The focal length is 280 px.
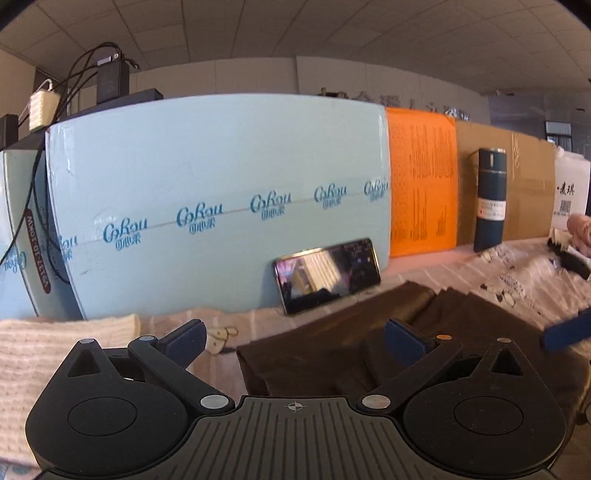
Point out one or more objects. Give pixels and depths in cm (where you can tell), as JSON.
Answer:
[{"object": "phone", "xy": [329, 273], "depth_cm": 36.2}, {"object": "dark blue flask", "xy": [490, 200], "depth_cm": 43.7}, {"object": "cardboard box", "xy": [525, 185], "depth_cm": 50.3}, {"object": "dark brown garment", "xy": [332, 350], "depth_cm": 22.2}, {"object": "orange sheet", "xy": [423, 185], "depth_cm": 47.5}, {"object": "cream knit", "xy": [55, 355]}]

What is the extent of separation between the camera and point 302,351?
0.22m

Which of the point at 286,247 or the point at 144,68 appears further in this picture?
the point at 144,68

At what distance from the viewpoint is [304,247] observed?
0.36m

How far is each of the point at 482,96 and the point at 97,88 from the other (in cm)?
648.2

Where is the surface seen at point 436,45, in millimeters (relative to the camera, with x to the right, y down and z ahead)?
(1876, -2792, 2534)

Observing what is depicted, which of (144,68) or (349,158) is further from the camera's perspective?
(144,68)

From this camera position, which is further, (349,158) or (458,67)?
(458,67)

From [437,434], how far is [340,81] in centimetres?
441.4

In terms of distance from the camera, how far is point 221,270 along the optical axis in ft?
1.02

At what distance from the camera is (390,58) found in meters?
3.25

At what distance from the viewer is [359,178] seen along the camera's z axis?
14.83 inches

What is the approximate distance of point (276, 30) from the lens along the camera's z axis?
2454mm

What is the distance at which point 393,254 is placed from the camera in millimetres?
505

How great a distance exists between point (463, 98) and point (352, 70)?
247.6 cm

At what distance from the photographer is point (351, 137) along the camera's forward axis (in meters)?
0.35

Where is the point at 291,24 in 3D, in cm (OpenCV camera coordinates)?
(-5.2, -258.8, 230.1)

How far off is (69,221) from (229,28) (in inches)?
128.59
